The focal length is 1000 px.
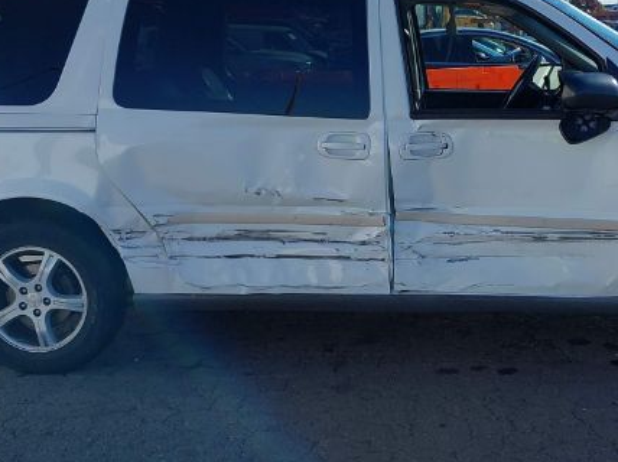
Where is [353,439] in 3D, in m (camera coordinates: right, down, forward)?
(0.19, 0.87, 4.19)

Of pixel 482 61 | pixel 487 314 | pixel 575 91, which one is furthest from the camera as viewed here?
pixel 482 61

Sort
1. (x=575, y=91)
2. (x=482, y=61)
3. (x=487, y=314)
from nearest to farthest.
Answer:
(x=575, y=91), (x=487, y=314), (x=482, y=61)

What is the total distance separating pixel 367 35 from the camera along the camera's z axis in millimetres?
4640

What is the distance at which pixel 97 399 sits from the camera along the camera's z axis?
477 centimetres

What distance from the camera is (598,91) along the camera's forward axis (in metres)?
4.23

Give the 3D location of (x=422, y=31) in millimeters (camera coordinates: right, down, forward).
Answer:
(576, -1016, 5046)

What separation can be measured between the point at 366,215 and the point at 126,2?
1.55 metres

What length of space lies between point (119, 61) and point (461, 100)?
6.15 feet

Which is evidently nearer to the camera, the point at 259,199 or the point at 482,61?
the point at 259,199

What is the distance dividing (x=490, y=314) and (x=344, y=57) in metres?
1.57

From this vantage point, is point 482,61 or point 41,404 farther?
point 482,61

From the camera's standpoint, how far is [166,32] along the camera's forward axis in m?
4.81

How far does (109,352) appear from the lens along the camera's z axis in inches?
213

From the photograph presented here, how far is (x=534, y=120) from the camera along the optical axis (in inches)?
177

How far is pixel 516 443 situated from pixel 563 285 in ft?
2.83

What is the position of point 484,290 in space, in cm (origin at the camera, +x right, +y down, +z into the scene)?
(81, 28, 462)

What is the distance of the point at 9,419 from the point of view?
4.56 meters

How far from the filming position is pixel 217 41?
4784mm

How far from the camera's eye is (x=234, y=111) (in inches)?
185

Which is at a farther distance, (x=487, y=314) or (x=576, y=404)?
(x=487, y=314)

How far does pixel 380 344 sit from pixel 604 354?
116cm

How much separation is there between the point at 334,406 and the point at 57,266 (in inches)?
60.7
